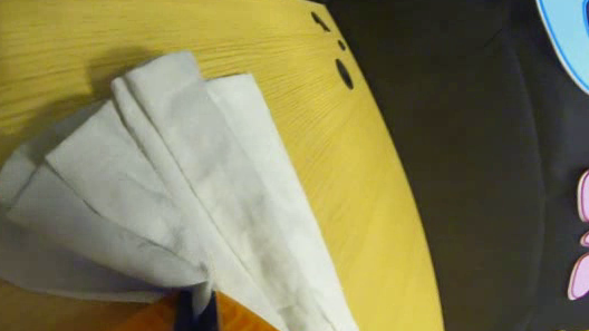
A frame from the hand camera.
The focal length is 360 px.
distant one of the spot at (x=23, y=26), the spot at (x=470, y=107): the spot at (x=470, y=107)
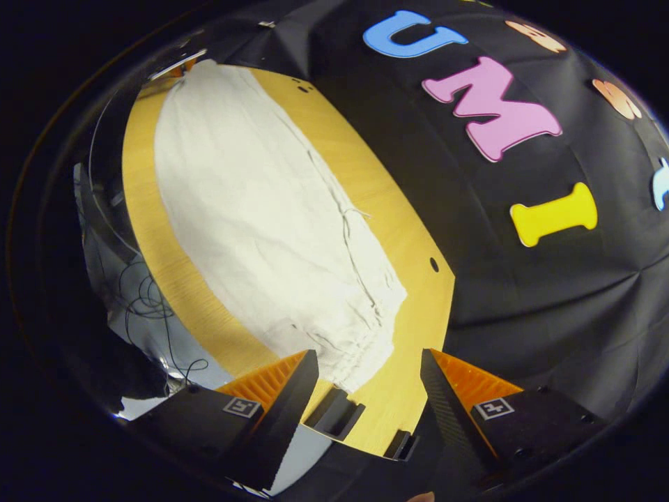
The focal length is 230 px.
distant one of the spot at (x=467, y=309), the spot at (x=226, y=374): the spot at (x=467, y=309)
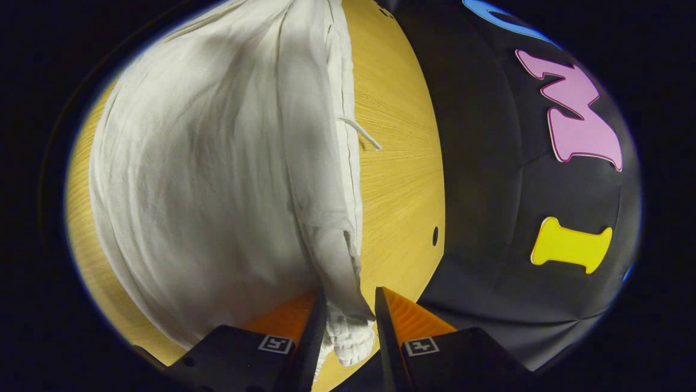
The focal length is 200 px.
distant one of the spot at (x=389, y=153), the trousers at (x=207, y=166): the spot at (x=389, y=153)
